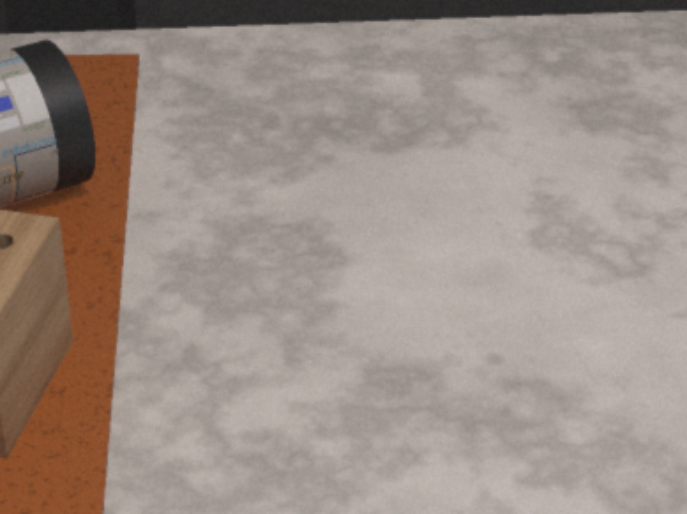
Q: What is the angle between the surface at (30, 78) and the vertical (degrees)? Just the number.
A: 64
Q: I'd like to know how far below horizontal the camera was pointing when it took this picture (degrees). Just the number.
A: 35
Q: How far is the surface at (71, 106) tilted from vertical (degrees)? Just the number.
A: 34
